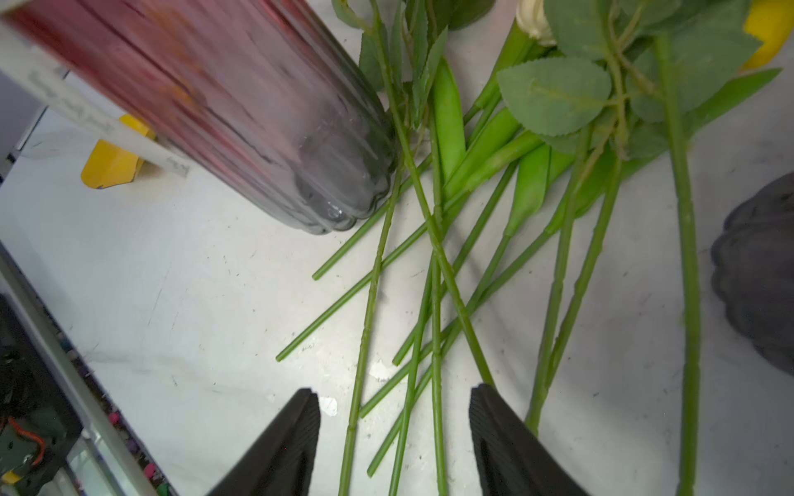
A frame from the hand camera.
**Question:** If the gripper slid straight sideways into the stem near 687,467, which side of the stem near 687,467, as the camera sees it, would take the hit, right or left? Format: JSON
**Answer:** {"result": "left"}

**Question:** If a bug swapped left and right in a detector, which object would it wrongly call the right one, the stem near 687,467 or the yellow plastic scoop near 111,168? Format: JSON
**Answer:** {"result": "the yellow plastic scoop"}

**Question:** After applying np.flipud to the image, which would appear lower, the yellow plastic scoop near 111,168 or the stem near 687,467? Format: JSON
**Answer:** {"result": "the yellow plastic scoop"}

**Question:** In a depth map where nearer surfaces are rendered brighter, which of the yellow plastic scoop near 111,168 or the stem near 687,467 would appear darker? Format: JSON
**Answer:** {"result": "the yellow plastic scoop"}

